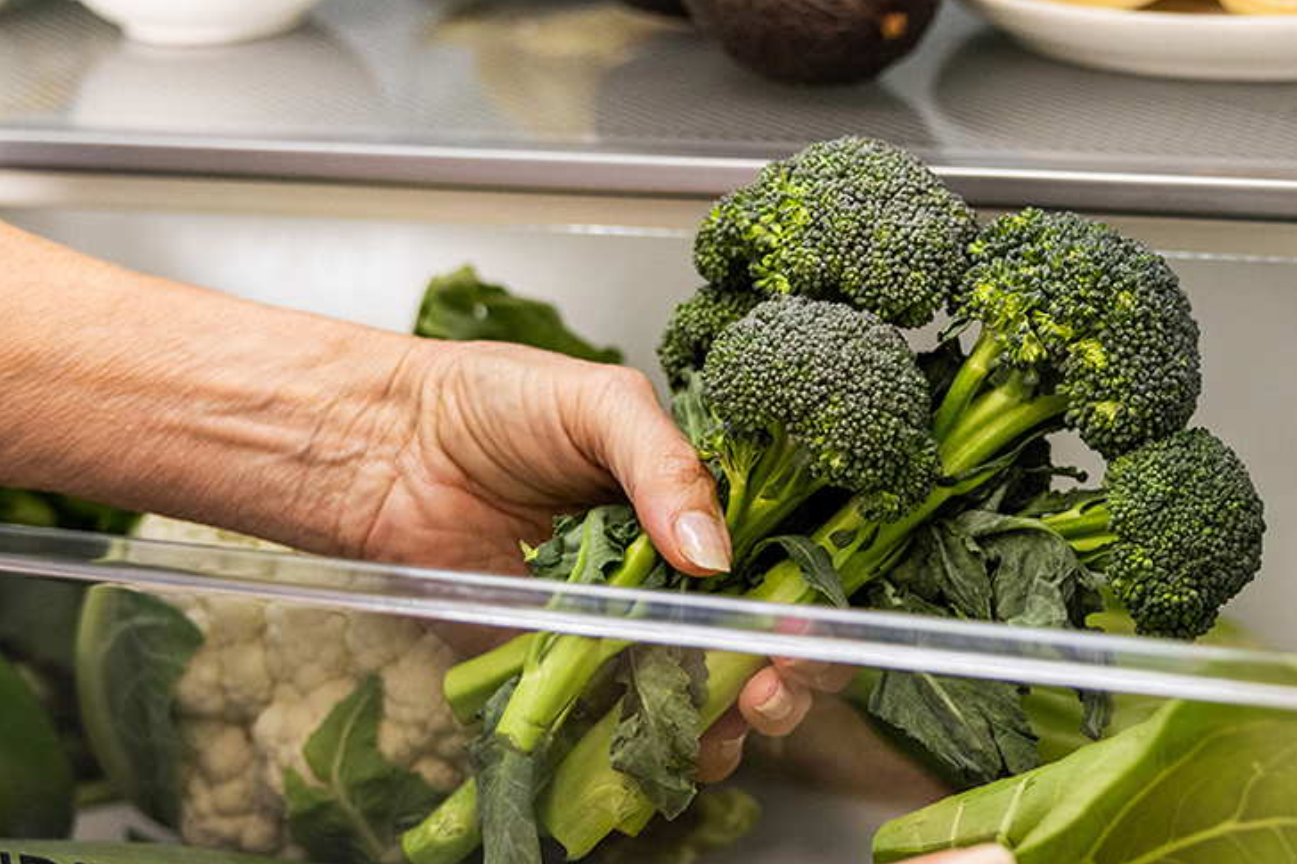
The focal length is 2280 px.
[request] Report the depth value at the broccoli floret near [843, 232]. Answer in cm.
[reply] 69.2 cm
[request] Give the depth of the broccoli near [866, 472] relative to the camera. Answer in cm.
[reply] 66.5 cm
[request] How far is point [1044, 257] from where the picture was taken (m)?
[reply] 0.685 m
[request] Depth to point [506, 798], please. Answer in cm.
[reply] 61.6 cm
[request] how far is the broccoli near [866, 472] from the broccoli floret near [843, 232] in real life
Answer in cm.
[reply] 7.8 cm
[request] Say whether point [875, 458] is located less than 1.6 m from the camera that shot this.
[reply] Yes
